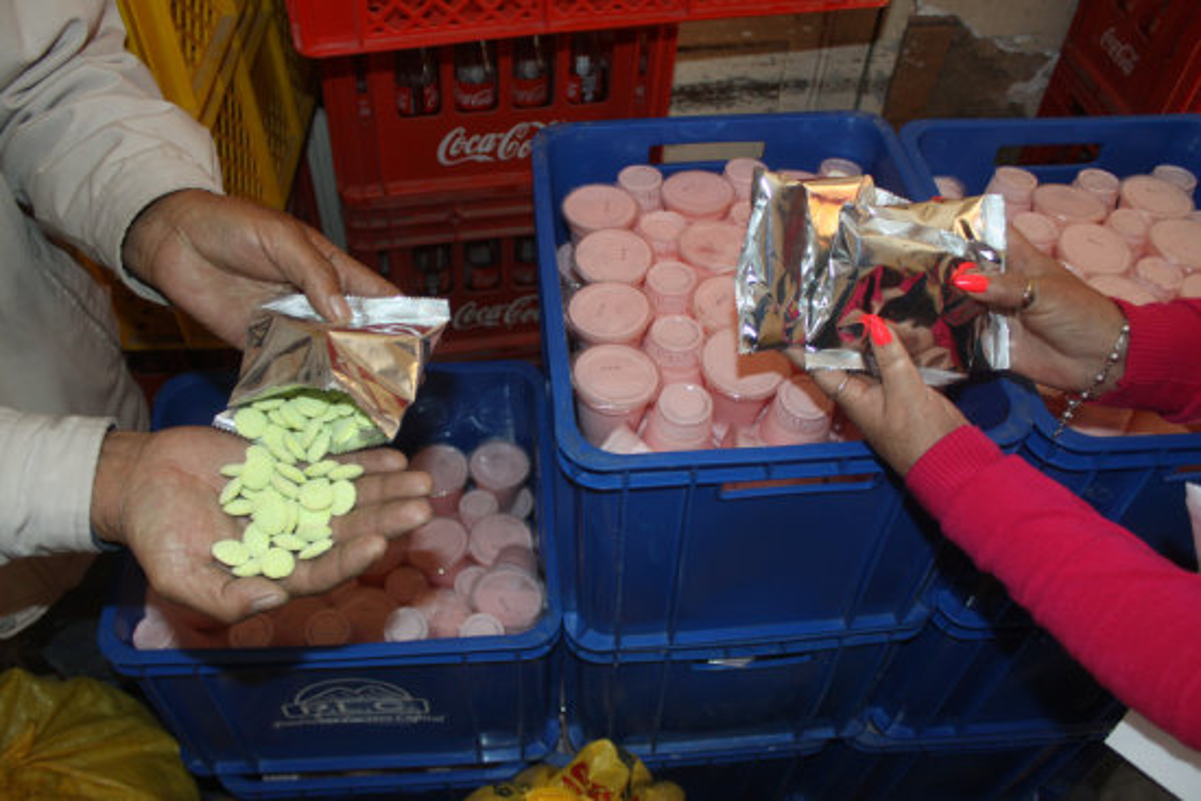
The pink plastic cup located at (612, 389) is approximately 78 mm in width.
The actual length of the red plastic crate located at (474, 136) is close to 362 mm.
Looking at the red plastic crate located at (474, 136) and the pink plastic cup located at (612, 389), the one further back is the red plastic crate.
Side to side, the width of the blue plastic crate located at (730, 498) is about 389 mm.
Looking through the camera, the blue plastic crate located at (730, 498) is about 832 mm away.
